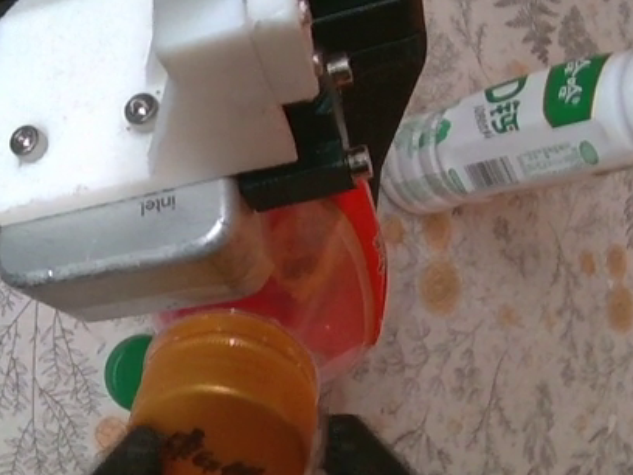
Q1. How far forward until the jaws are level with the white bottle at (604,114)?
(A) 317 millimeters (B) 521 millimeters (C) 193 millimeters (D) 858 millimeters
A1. (C) 193 millimeters

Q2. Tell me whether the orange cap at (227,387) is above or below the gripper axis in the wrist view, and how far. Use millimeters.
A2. 12 millimeters up

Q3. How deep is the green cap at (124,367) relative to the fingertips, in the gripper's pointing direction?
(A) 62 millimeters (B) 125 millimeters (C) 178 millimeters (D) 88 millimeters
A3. (C) 178 millimeters

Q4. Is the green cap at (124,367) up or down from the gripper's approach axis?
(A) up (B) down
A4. (B) down

